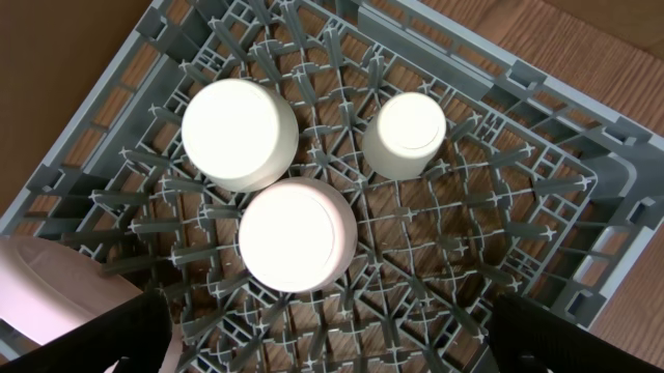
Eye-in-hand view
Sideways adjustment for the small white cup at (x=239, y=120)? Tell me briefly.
Maybe 8.7 centimeters left.
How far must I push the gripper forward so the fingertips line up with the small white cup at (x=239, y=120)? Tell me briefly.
24.4 centimeters ahead.
